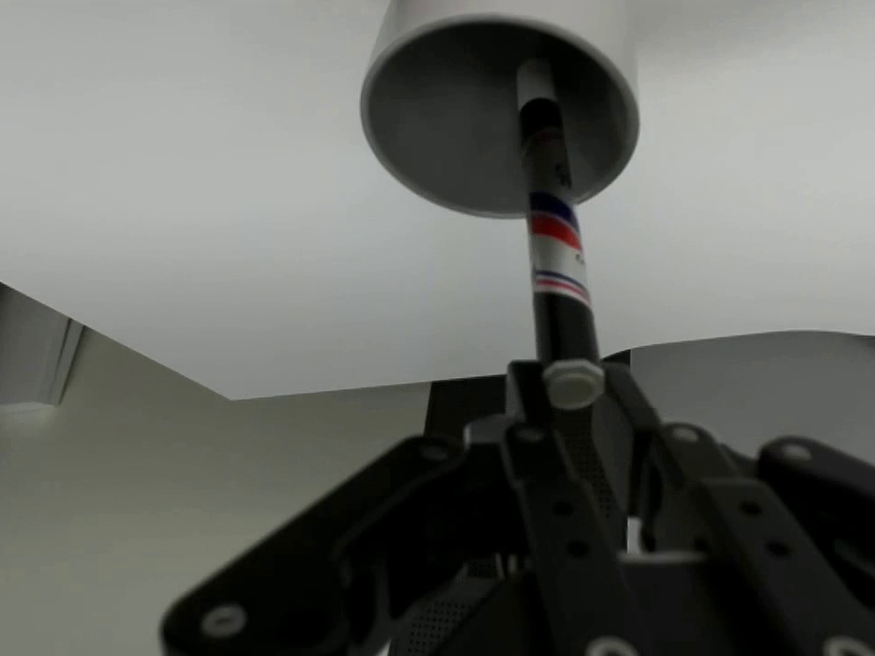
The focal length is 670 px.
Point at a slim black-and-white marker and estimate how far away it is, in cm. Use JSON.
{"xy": [563, 315], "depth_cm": 16.7}
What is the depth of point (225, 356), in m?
0.73
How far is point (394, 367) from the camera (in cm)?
69.9
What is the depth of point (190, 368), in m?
0.78
